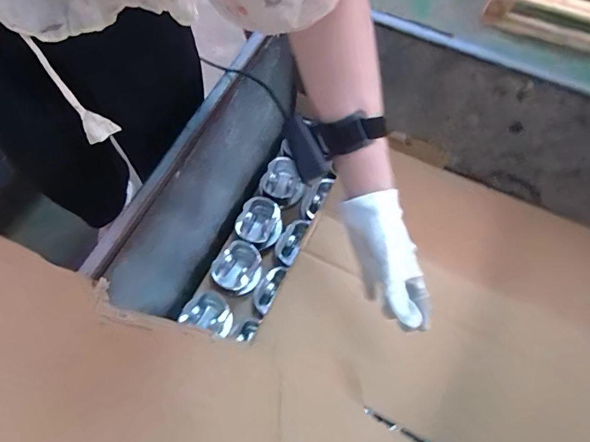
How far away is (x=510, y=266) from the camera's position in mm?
749

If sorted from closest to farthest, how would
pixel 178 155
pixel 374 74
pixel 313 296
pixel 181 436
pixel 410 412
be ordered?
1. pixel 181 436
2. pixel 374 74
3. pixel 178 155
4. pixel 410 412
5. pixel 313 296

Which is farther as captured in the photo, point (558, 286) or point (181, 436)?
point (558, 286)

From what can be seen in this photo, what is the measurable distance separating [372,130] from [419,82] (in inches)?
13.62

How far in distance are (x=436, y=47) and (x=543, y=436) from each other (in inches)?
24.08

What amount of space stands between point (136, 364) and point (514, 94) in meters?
0.637

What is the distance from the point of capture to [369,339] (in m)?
0.704

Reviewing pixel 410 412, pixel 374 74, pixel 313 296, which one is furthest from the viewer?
pixel 313 296

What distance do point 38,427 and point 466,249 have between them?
2.281 feet

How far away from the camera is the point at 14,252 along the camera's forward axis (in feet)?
1.147

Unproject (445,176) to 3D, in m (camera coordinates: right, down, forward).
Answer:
(0.288, -0.087, 0.808)

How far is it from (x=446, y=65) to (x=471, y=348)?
46.1 cm

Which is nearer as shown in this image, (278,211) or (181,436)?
(181,436)

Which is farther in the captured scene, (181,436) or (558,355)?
(558,355)

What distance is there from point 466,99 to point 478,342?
0.406 meters

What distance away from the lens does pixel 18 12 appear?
218 mm

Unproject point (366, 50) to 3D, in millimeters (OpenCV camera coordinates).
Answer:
(67, -165, 395)

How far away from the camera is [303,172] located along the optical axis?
0.437m

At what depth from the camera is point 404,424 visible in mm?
645

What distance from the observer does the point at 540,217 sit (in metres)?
0.769

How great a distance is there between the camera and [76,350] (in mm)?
330

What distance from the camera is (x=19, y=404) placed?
284 millimetres

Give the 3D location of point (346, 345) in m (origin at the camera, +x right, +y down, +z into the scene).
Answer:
(0.086, 0.215, 0.702)
